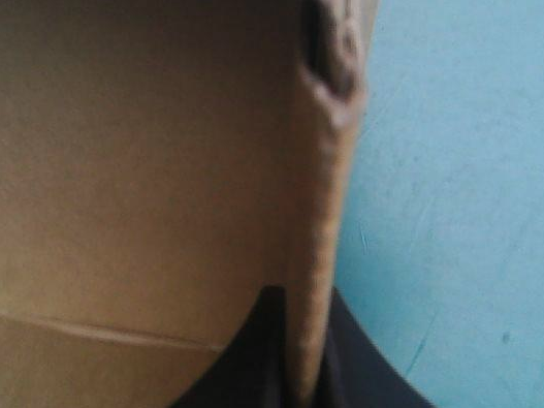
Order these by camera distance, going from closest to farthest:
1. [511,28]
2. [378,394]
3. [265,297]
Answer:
[378,394], [265,297], [511,28]

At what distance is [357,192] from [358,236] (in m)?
0.019

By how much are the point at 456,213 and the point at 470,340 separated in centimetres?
5.5

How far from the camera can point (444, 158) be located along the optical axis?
22.2cm

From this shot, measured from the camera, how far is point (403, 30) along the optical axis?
0.223 metres

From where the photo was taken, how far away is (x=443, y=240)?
222 mm

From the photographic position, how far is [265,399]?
0.076m

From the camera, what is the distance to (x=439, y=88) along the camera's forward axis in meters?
0.222

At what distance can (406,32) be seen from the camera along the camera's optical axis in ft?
0.731

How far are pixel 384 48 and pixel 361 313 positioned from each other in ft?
0.388

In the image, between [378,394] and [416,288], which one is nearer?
[378,394]

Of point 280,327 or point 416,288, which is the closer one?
point 280,327

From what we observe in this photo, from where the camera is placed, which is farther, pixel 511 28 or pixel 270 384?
pixel 511 28

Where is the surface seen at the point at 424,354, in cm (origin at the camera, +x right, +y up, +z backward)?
(6.7, -6.6, -22.3)

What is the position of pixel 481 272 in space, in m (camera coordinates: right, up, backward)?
(0.091, -0.030, -0.221)

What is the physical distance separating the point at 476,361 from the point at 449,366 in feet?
0.038

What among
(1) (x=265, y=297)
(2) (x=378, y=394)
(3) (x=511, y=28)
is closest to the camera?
(2) (x=378, y=394)

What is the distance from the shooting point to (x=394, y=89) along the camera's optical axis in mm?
223

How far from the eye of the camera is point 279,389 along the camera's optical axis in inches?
3.26

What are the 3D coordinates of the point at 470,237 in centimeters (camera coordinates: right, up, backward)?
(8.7, -1.4, -22.1)

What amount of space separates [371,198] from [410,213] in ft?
0.060

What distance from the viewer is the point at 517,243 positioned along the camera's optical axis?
0.219 m
